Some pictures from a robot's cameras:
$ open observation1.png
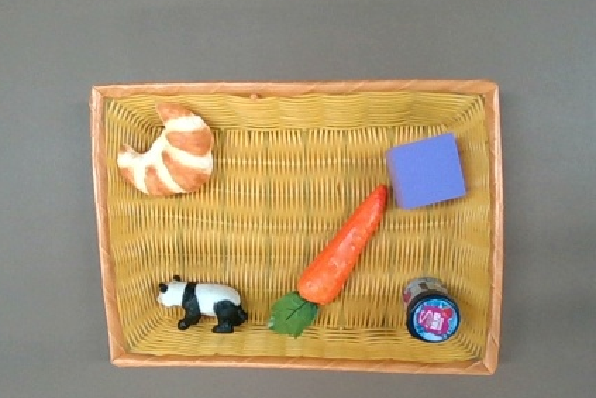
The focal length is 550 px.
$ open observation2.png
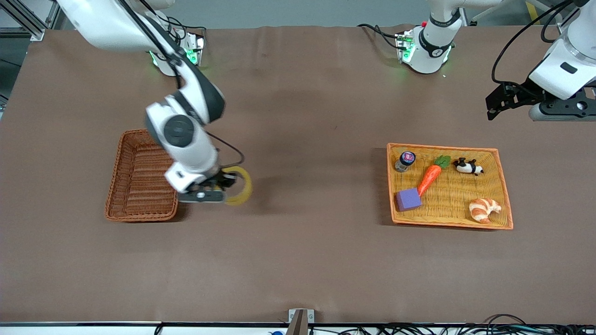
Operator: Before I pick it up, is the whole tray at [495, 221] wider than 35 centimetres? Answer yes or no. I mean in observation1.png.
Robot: no
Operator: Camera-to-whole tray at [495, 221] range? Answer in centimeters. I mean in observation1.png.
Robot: 51.5 centimetres
